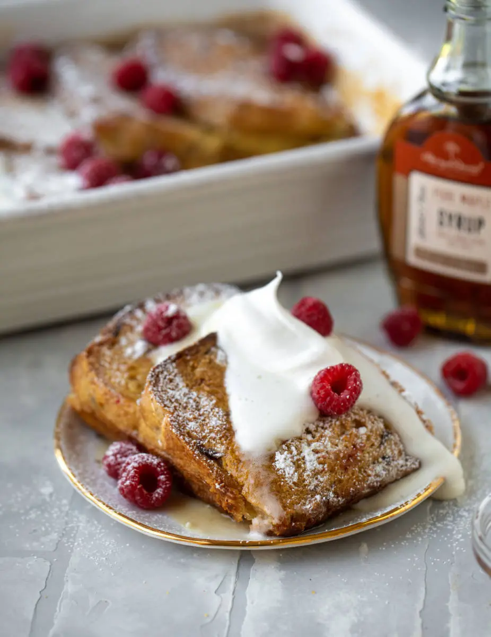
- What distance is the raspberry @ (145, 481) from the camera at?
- about 56.1 cm
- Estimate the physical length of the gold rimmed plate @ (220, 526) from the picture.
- about 15.3 cm
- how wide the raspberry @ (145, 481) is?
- about 2.2 cm
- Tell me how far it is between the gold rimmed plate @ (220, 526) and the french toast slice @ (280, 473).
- about 3.3 cm
